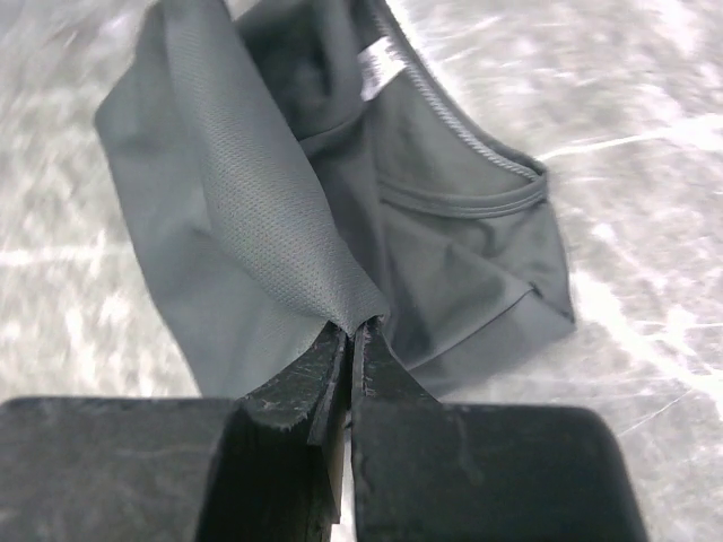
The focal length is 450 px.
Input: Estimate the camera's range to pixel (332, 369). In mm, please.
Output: It's about 95 millimetres away.
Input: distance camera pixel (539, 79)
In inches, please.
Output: 8.6 inches or so.
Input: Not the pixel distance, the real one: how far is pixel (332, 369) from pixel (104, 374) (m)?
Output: Estimated: 0.264 metres.
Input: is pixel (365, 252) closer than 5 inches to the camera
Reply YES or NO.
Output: NO
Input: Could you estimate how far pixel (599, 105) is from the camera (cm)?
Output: I'd estimate 21.4 centimetres.
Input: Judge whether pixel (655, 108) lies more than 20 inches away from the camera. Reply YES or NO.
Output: NO
